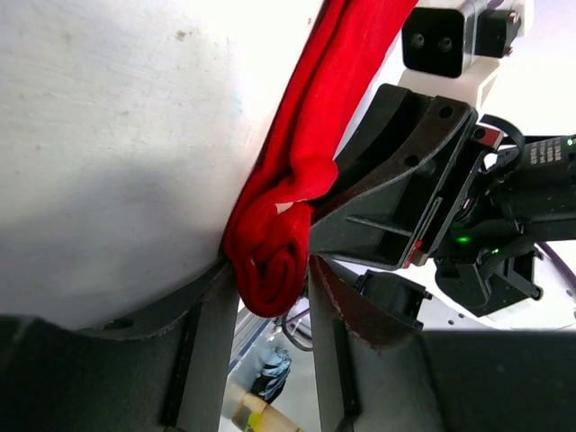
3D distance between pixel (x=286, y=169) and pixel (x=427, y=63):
14.8 cm.
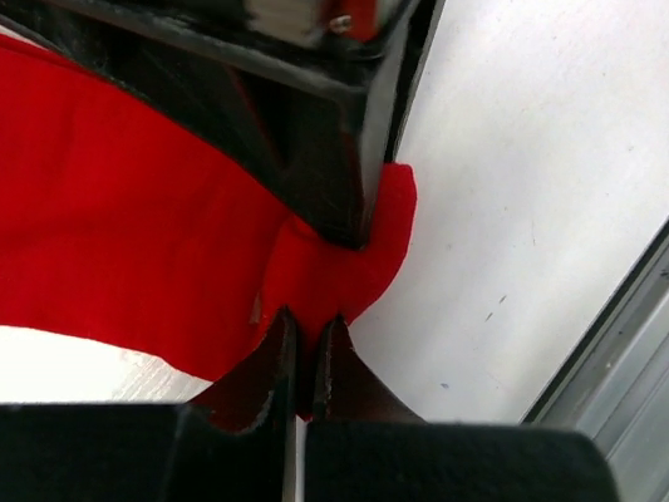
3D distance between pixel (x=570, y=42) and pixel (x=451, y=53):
4.8 cm.
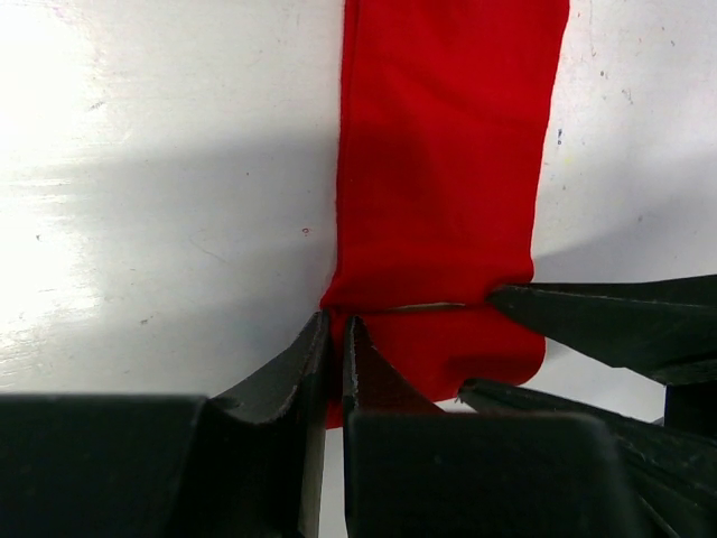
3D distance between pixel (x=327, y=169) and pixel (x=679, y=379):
14.2 cm.
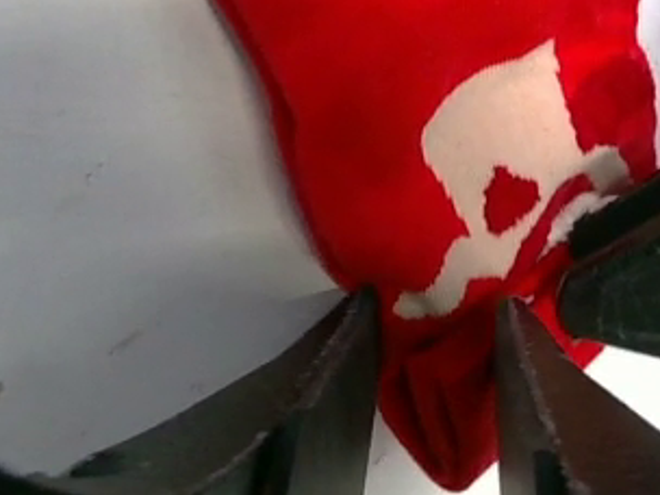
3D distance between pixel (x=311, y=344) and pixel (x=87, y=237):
3.6 cm.
